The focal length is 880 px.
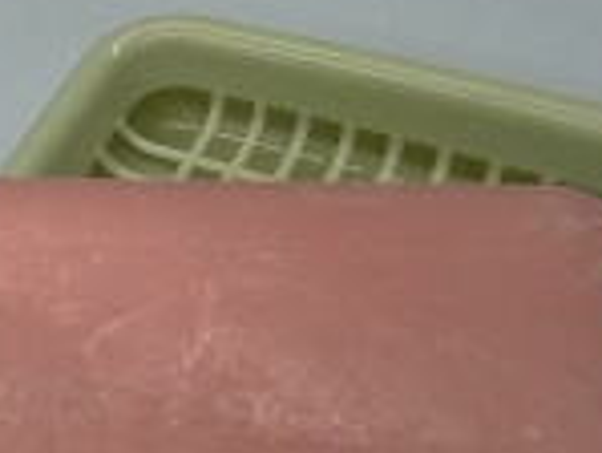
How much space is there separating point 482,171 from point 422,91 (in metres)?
0.020

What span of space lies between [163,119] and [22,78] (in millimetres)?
58

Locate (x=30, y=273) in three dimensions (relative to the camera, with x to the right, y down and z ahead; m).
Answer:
(-0.023, 0.004, 0.072)

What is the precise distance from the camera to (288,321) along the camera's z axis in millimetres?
72

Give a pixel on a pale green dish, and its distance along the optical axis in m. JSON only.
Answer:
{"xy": [438, 131], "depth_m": 0.176}

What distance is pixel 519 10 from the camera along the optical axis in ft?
0.757

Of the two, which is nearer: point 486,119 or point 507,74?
point 486,119

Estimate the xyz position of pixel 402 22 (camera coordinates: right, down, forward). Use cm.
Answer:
(2.4, -5.1, 23.1)

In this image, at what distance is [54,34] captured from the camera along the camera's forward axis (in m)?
0.236

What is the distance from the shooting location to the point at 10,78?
0.227 meters

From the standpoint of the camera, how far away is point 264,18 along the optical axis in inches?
9.23

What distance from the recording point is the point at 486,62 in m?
0.221

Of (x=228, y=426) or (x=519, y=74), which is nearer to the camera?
(x=228, y=426)

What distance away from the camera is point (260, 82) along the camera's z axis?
0.606ft

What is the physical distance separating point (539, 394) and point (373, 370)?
13 mm

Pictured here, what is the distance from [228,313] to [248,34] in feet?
0.396

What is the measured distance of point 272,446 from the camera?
0.217 feet
